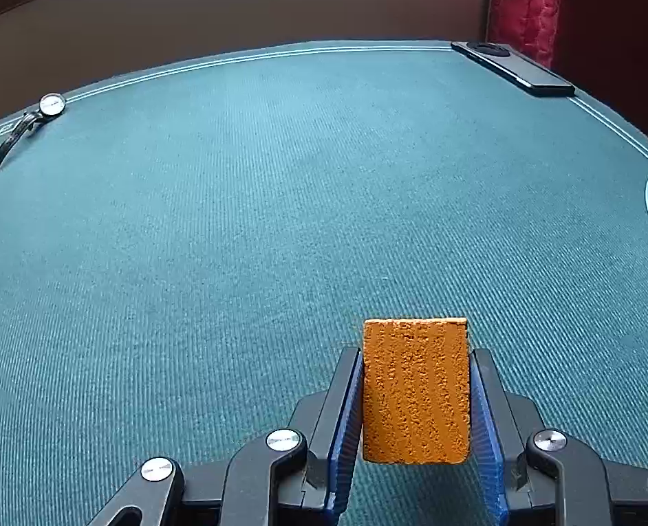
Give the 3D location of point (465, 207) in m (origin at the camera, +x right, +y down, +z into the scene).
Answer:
(0.084, -0.033, 0.243)

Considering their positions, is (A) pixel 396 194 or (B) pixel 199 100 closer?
(A) pixel 396 194

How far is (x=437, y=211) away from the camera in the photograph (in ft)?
0.786

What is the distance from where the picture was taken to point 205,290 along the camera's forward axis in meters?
0.203

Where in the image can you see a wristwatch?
(30, 119)

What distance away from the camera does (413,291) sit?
199 millimetres

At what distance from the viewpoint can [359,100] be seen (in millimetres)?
346

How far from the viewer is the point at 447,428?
0.343 feet

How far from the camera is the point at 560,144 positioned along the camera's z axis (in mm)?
306

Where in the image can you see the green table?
[275,210]

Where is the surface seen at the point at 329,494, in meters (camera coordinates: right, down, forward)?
(-0.001, 0.042, 0.070)

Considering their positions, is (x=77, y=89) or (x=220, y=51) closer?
(x=77, y=89)

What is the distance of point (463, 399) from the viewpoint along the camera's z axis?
105mm

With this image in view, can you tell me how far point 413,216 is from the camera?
23.8 centimetres

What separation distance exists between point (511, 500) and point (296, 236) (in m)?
0.182

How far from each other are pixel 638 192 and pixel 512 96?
171 mm

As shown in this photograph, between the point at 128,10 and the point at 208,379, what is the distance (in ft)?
1.970

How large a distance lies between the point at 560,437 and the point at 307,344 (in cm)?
12.3

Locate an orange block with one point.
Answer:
[416,392]

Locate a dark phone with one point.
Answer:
(516, 69)

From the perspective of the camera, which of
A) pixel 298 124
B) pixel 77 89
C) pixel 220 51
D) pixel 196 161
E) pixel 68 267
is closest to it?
pixel 68 267
